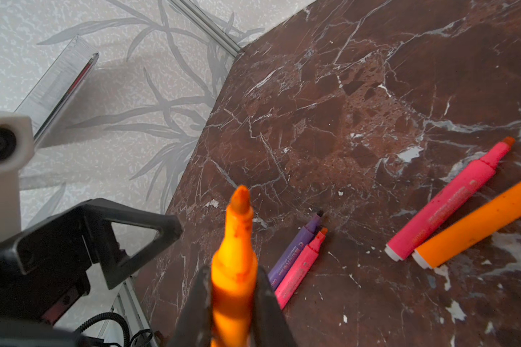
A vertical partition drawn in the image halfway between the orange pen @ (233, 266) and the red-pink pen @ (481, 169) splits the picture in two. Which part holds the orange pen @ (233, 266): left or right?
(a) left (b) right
a
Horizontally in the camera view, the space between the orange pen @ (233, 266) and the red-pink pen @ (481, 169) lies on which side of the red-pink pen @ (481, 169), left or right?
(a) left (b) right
a
